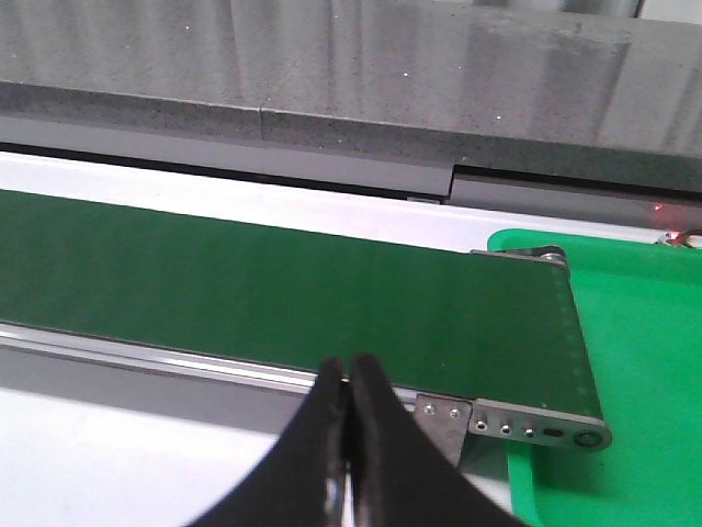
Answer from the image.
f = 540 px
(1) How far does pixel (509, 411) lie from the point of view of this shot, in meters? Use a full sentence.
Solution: The camera is separated from pixel (509, 411) by 0.321 m.
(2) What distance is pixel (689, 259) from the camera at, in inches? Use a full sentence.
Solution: Relative to the camera, pixel (689, 259) sits at a depth of 20.3 in.
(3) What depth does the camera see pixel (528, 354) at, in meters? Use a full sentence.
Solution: The z-distance from the camera to pixel (528, 354) is 0.358 m.
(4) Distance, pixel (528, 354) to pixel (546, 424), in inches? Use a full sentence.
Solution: Taking depth into account, pixel (528, 354) and pixel (546, 424) are 2.0 in apart.
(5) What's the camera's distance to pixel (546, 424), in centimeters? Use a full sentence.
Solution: The range from the camera to pixel (546, 424) is 31.9 cm.
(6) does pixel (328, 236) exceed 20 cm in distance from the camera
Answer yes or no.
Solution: Yes
